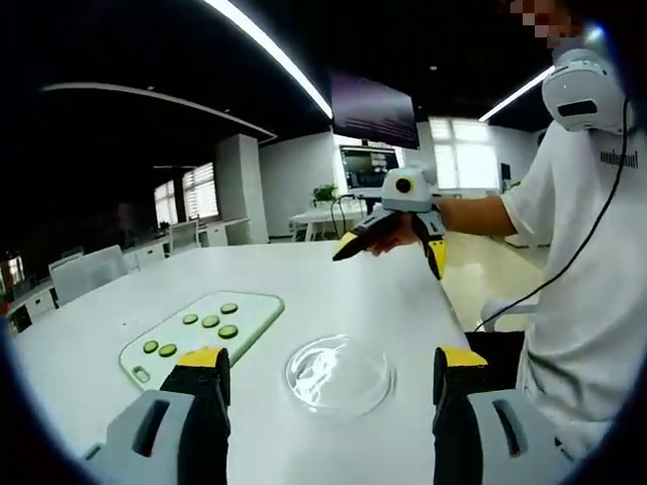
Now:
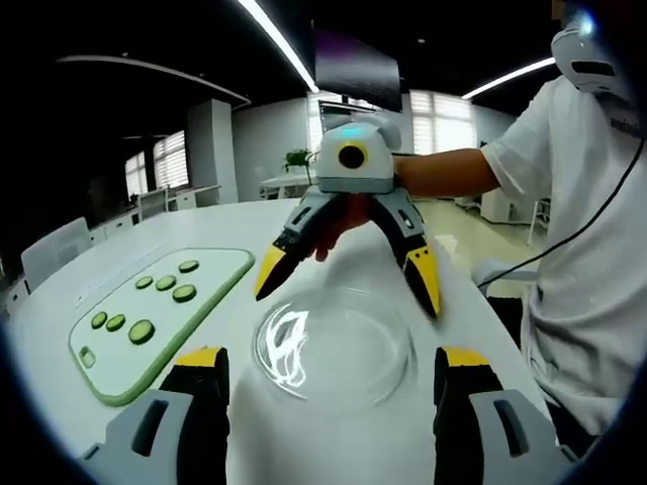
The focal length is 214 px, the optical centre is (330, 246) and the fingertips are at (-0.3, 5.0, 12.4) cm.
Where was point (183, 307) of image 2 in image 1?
[228, 343]
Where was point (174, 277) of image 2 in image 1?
[217, 317]
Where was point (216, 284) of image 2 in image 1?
[254, 326]
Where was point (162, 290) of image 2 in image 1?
[207, 327]
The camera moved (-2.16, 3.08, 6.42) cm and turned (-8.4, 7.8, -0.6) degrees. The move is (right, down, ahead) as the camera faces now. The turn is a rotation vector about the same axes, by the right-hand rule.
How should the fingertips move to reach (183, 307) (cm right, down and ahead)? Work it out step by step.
In image 1: (228, 343)
Lens distortion: too large to triangulate
Estimated depth ≈ 17.3 cm
Right of the camera ≈ -14.9 cm
Down from the camera ≈ 6.2 cm
From the fingertips = (right, down, depth) − fingertips = (-14.9, 6.2, 17.3) − (-0.3, 5.0, 12.4) = (-14.6, 1.2, 4.9) cm
If I closed now, would that point be between the fingertips? no
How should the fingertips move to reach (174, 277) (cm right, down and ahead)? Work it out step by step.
In image 1: (217, 317)
Lens distortion: too large to triangulate
Estimated depth ≈ 22.4 cm
Right of the camera ≈ -20.4 cm
Down from the camera ≈ 4.1 cm
From the fingertips = (right, down, depth) − fingertips = (-20.4, 4.1, 22.4) − (-0.3, 5.0, 12.4) = (-20.1, -0.9, 10.0) cm
If I closed now, would that point be between the fingertips? no
